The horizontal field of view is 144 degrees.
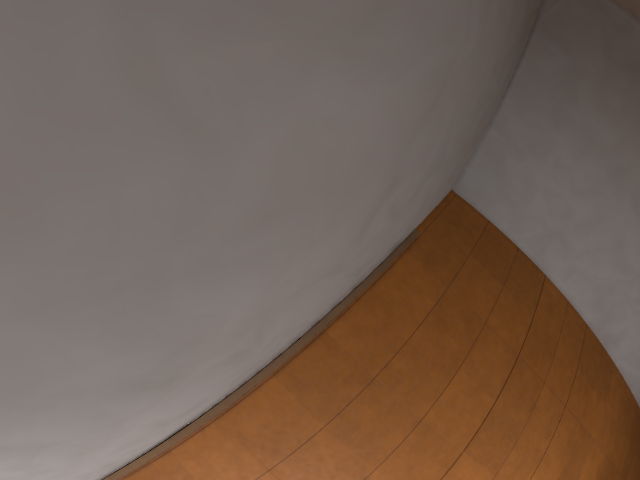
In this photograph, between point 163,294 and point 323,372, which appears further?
point 323,372

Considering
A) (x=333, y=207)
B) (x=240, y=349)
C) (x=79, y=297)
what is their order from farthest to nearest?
(x=240, y=349)
(x=333, y=207)
(x=79, y=297)

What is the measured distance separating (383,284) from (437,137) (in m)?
1.579

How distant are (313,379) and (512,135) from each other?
3.216 meters

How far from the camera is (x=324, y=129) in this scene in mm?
499

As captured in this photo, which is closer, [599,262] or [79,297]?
[79,297]

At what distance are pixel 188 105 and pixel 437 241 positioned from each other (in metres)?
2.891

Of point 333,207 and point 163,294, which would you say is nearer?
point 163,294

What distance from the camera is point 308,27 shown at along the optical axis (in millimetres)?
289

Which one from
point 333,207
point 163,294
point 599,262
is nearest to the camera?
point 163,294

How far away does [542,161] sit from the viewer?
6.482 feet

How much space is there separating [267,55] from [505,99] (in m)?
2.945

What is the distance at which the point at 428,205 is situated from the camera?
240.1 cm

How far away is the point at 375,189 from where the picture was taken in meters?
0.962

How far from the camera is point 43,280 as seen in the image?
21.1 cm

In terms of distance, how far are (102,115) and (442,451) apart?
271.9 cm

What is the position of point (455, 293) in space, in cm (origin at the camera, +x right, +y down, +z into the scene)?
(141.8, 56.0, 236.9)

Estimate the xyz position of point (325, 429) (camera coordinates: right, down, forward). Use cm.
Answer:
(4.4, 150.4, 163.3)

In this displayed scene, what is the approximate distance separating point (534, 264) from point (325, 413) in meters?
3.257

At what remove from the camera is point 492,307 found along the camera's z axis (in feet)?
7.518

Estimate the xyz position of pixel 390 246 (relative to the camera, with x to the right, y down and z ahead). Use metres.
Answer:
(0.635, 0.059, 2.235)

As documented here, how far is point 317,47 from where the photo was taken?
330 mm

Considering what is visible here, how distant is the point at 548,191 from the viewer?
207.9 centimetres
